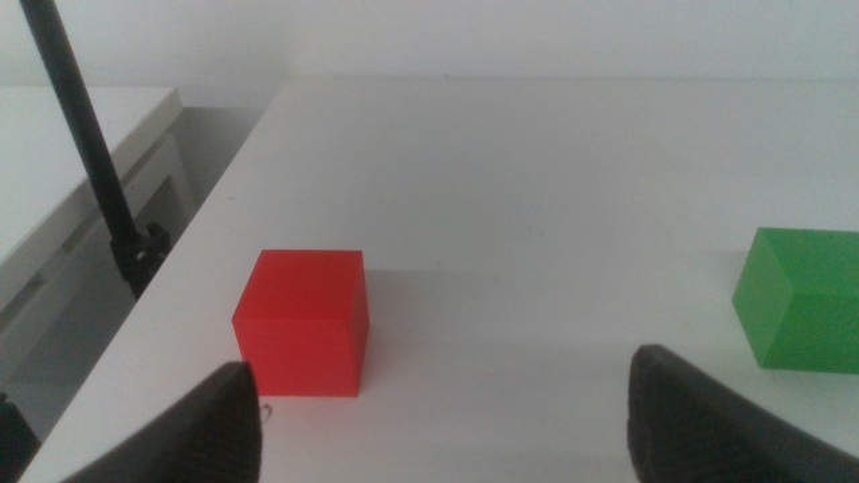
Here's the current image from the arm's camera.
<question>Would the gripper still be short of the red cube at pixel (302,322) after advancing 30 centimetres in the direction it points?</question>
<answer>no</answer>
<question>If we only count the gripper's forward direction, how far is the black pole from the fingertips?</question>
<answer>32.7 centimetres</answer>
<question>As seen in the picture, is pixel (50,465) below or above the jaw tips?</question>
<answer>below</answer>
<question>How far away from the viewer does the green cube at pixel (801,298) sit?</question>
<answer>27.5 centimetres</answer>
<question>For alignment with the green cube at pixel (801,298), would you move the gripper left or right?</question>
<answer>right</answer>
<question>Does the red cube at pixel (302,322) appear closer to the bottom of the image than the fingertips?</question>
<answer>no</answer>
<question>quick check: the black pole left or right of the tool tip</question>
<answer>left</answer>
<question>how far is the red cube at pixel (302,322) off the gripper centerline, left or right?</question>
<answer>left by 6.0 centimetres</answer>
